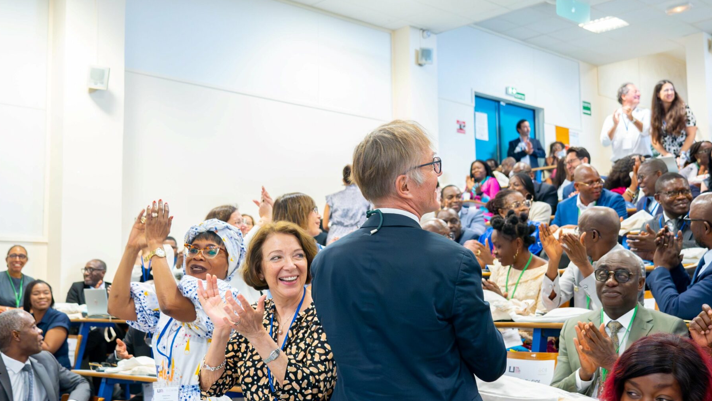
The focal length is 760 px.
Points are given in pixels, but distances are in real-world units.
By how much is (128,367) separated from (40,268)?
4.06 metres

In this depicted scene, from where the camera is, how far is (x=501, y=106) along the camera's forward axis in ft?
42.3

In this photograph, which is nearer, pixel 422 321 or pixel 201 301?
pixel 422 321

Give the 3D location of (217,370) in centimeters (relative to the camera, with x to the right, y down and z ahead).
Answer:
(-45, 55, 249)

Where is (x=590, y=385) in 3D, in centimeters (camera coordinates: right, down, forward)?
(91, 72, 290)

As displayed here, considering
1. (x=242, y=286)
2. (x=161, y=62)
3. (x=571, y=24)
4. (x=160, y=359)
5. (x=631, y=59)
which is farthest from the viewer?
(x=631, y=59)

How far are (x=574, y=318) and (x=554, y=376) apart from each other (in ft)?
0.91

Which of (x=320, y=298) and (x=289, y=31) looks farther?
(x=289, y=31)

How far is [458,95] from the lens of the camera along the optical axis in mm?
11998

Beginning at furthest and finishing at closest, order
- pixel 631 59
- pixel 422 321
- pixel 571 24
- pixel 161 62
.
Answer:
1. pixel 631 59
2. pixel 571 24
3. pixel 161 62
4. pixel 422 321

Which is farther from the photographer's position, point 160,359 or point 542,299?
point 542,299

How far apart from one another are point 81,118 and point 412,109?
4.73 meters

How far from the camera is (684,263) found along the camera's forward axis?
439cm

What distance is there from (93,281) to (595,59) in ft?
33.2

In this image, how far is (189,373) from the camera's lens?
281 centimetres

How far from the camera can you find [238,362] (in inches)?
98.3

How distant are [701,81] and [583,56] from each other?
220 centimetres

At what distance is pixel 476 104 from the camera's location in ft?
40.8

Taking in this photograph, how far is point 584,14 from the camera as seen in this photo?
1012cm

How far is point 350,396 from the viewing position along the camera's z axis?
1.81 metres

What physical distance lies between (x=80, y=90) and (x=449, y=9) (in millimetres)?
4973

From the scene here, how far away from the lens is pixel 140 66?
28.7ft

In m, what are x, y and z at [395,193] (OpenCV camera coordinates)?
(0.10, -0.02, 1.90)
